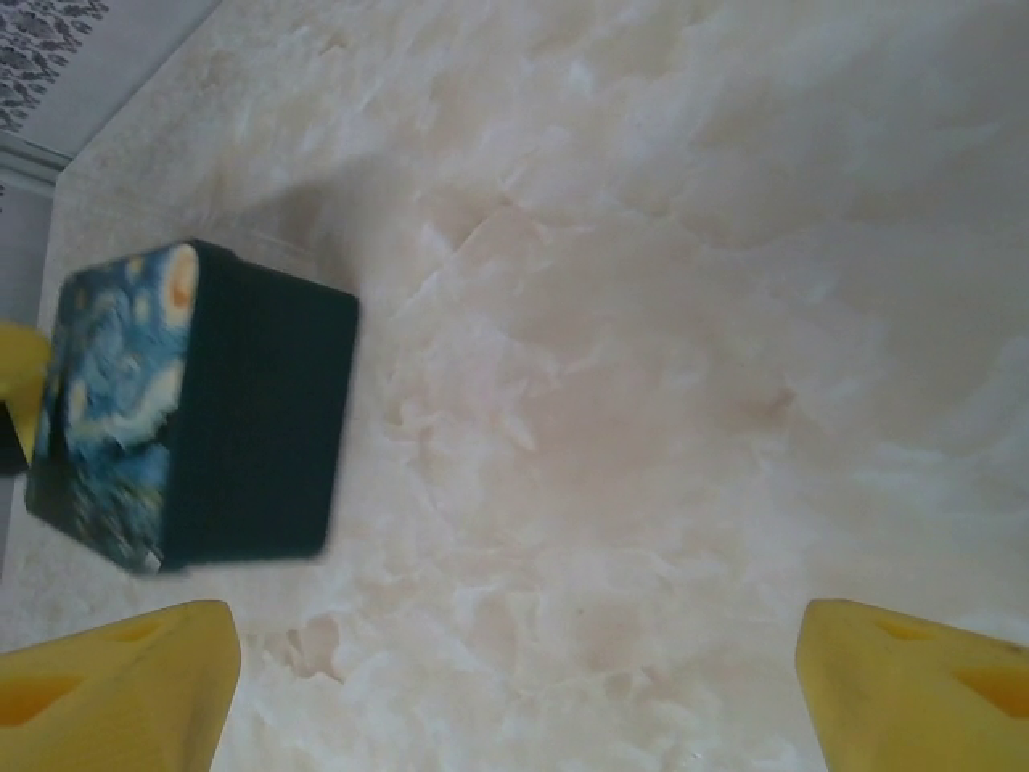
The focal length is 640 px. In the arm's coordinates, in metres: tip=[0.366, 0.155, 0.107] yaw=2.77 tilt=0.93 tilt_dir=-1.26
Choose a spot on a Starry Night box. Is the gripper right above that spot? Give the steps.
Starry Night box: pixel (190, 418)
Going straight down, the gripper lands at: (754, 589)
Gap right in the picture ≈ -0.178 m
Gap up in the picture ≈ 0.057 m
Picture right, in the arm's axes = (cos(yaw), sin(yaw)) = (cos(2.77), sin(2.77)) = (-0.932, 0.363)
Picture up, in the arm's axes = (-sin(yaw), cos(yaw)) = (-0.363, -0.932)
Move = gap right * picture right + gap up * picture up = -0.178 * (-0.932, 0.363) + 0.057 * (-0.363, -0.932) = (0.145, -0.118) m
New position = tip + move = (0.366, 0.155) + (0.145, -0.118) = (0.511, 0.037) m
Distance to move = sqrt(0.145^2 + (-0.118)^2) = 0.187 m
Lined up (within 0.02 m)? 0.187 >= 0.02, so no
